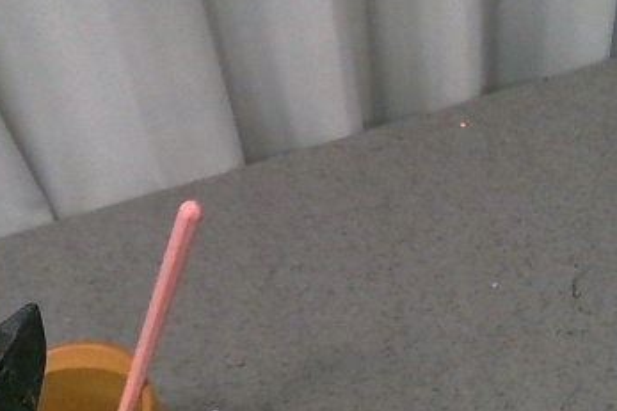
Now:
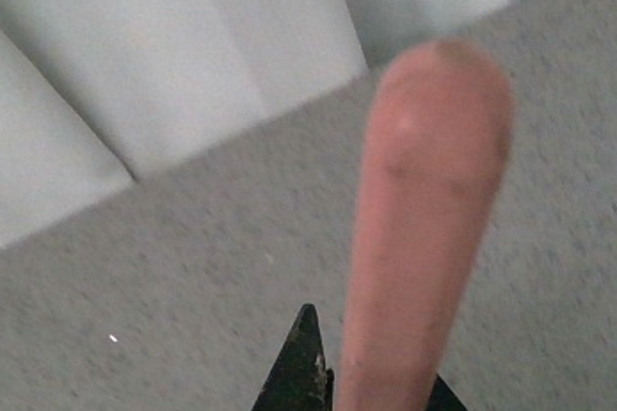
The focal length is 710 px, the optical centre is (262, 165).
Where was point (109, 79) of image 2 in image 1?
[50, 135]
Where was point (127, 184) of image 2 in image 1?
[48, 220]
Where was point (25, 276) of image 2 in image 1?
out of view
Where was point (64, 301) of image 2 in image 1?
out of view
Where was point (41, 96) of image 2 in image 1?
out of view
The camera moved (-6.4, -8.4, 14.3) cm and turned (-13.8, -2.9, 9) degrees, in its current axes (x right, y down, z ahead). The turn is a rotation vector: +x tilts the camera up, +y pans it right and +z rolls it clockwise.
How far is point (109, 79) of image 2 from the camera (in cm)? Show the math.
Match in image 1: (50, 135)
Lens distortion: small
Without the rotation = (50, 135) rotated by (13.8, 2.9, -9) degrees = (66, -7)
Parallax in y = -7 − 79 = -86 px
Pixels from centre = -7 − 165 = -172 px
Depth = (focal length × move down − pixels from centre × move ahead) ÷ parallax = (710 × (-8.4) − (-172) × 14.3) ÷ (-86) = (-5964 − (-2459.6)) ÷ (-86) = -3504.4 ÷ (-86) = 40.7 cm
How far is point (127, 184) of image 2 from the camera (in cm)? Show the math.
Match in image 1: (48, 220)
Lens distortion: small
Without the rotation = (48, 220) rotated by (13.8, 2.9, -9) degrees = (83, 79)
Parallax in y = 79 − 184 = -105 px
Pixels from centre = 79 − 165 = -86 px
Depth = (focal length × move down − pixels from centre × move ahead) ÷ parallax = (710 × (-8.4) − (-86) × 14.3) ÷ (-105) = (-5964 − (-1229.8)) ÷ (-105) = -4734.2 ÷ (-105) = 45.1 cm
